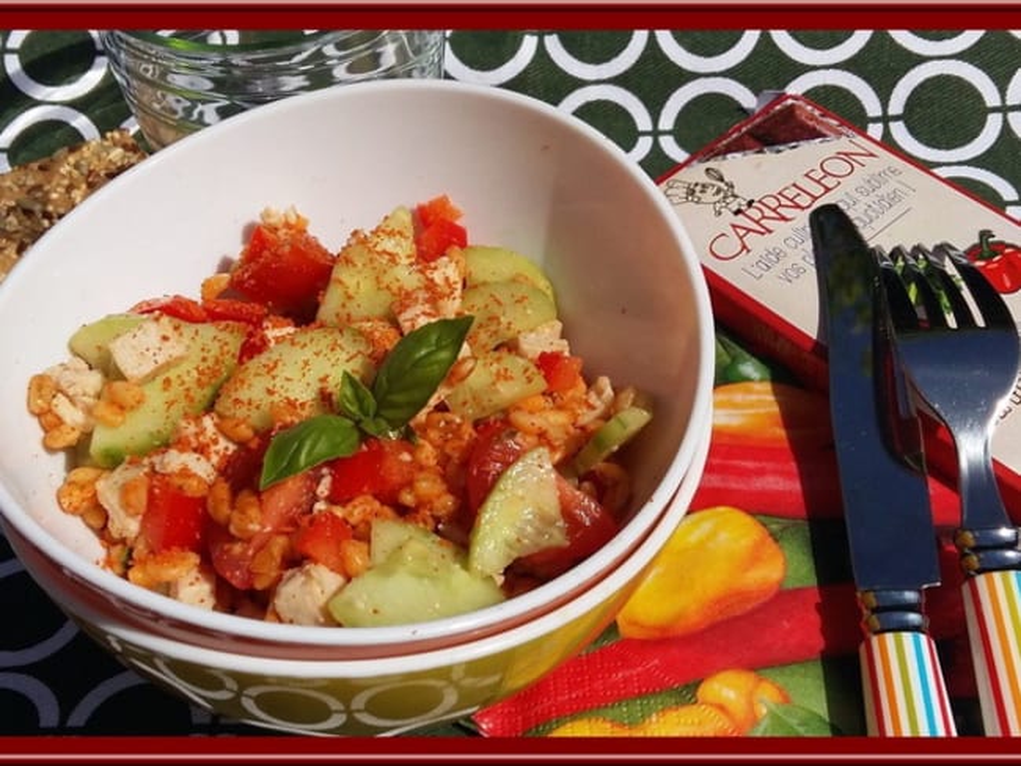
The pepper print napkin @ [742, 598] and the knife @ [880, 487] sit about 4.7 centimetres from each other.
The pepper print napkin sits 38.9 centimetres from the camera.
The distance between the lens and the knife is 39.6 centimetres.
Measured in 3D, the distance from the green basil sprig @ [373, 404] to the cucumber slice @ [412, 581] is 5.1 centimetres.
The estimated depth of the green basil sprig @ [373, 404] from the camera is 36.7 centimetres.
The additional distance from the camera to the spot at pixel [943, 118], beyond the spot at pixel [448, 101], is 10.0 centimetres.
